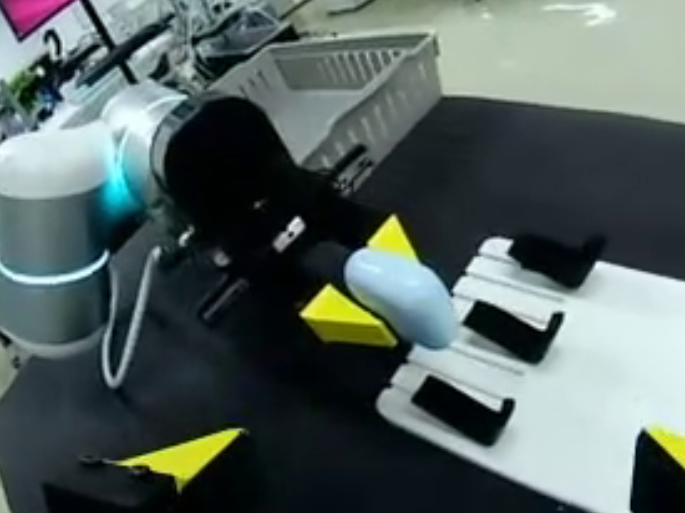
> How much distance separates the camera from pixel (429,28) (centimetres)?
286.7 cm or so.
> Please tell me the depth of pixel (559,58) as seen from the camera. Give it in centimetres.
I'd estimate 205.8 cm.
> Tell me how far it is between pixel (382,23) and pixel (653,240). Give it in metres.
3.296 m or so.
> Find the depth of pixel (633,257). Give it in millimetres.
It's about 322 mm away.
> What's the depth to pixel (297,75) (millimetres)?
It's roughly 762 mm from the lens.
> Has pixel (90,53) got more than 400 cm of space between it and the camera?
no
